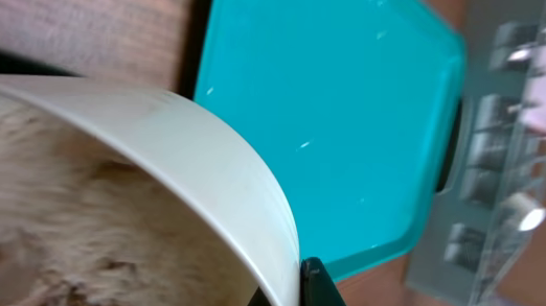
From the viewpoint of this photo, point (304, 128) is 11.1 in away.
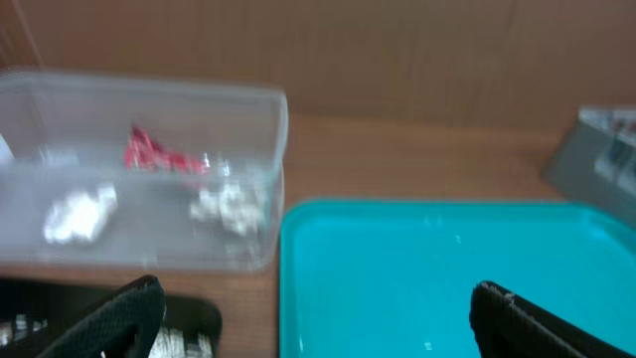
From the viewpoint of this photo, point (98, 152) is 16.5 in away.
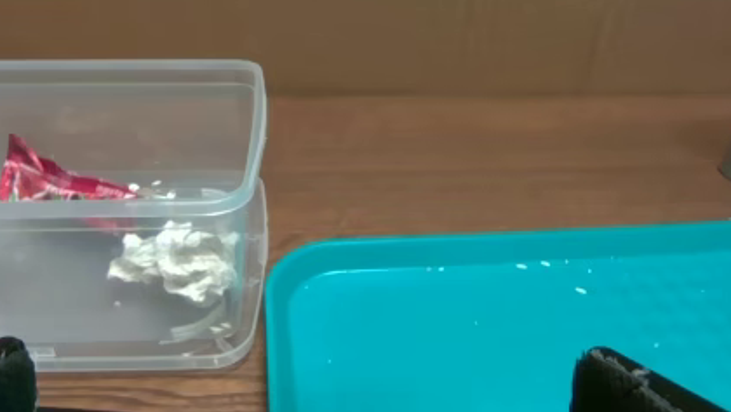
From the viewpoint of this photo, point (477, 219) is 17.2 in away.
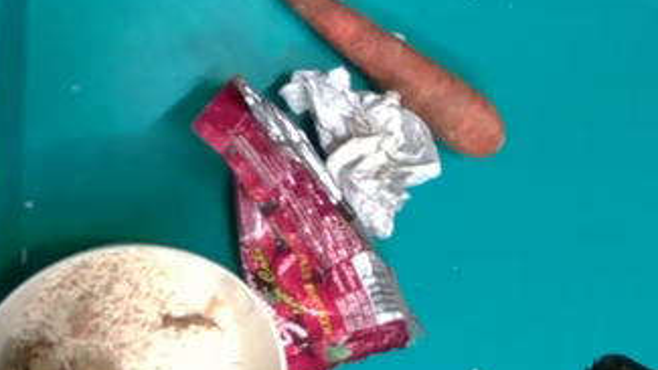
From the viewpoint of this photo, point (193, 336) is 10.9 in away.
